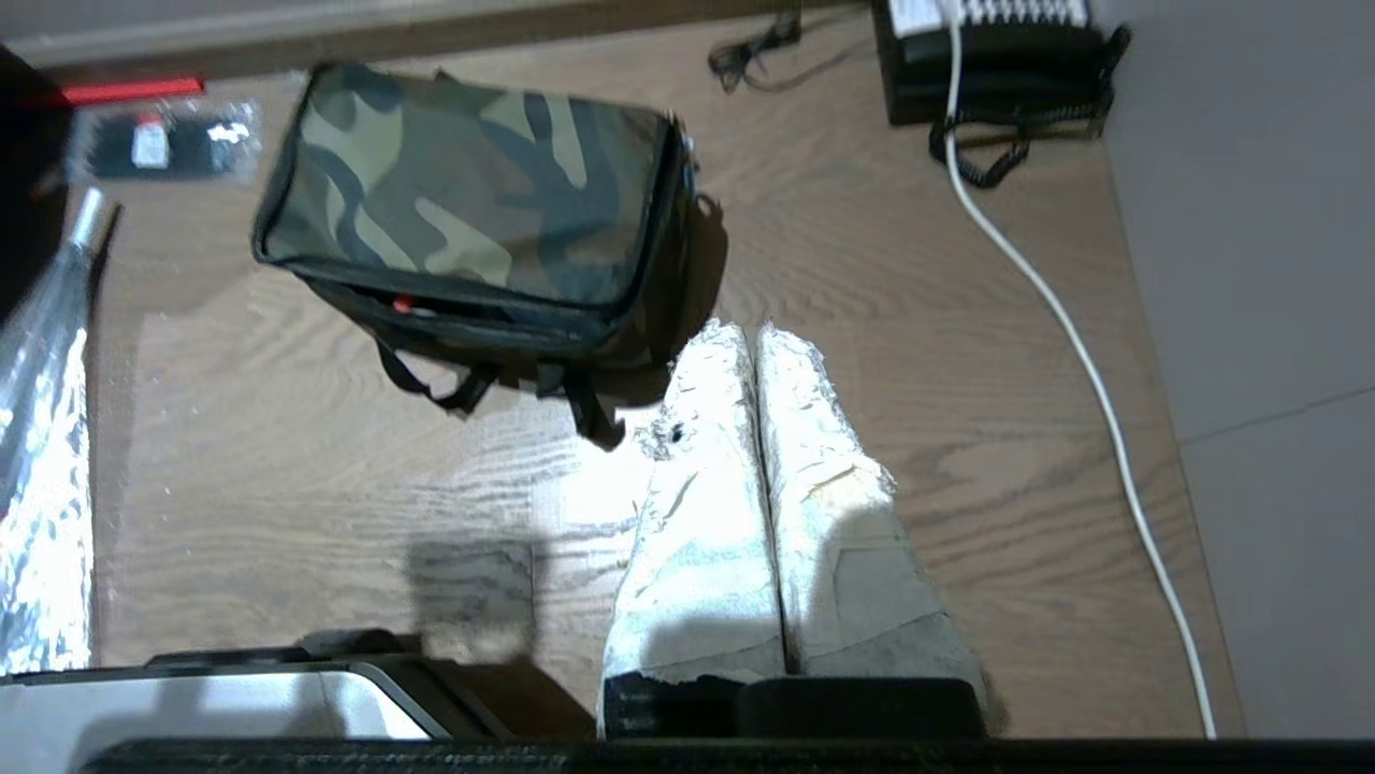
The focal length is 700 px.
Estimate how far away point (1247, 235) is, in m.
0.52
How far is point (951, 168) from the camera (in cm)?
70.1
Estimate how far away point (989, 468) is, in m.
0.64
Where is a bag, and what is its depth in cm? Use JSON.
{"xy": [475, 208], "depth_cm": 55.0}
